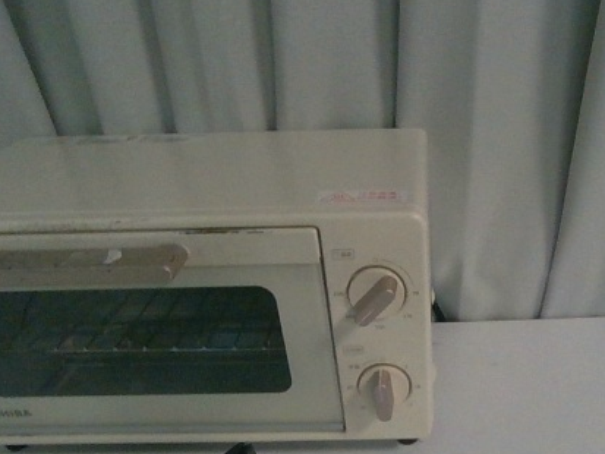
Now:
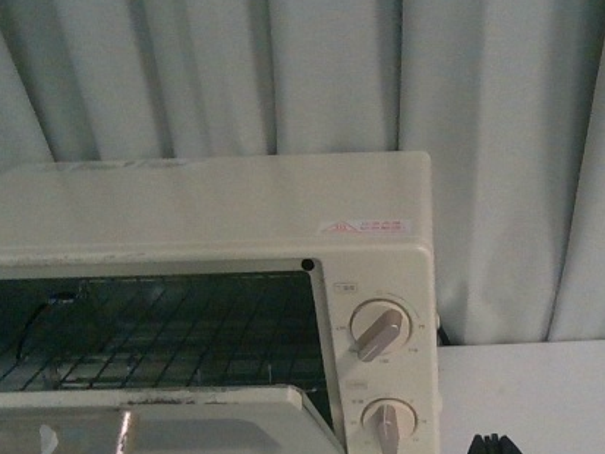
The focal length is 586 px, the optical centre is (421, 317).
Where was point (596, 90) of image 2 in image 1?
[588, 70]
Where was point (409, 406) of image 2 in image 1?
[404, 371]
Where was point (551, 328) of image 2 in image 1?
[544, 305]
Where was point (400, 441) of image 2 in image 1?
[395, 405]
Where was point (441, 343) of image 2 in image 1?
[436, 317]
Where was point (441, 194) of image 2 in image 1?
[437, 171]
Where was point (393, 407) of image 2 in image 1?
[388, 372]
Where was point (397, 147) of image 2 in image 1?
[394, 125]
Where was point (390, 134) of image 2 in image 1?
[387, 114]
